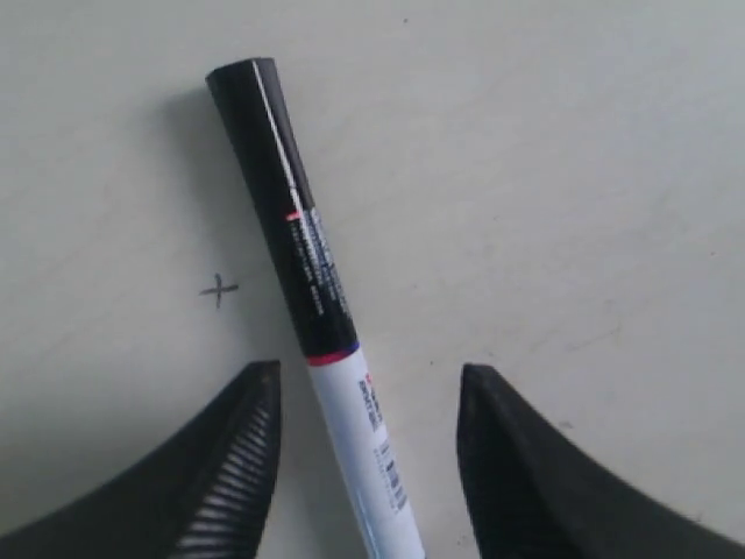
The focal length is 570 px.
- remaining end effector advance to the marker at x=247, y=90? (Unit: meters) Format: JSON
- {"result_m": 0.036}
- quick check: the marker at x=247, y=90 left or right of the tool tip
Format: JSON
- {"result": "left"}
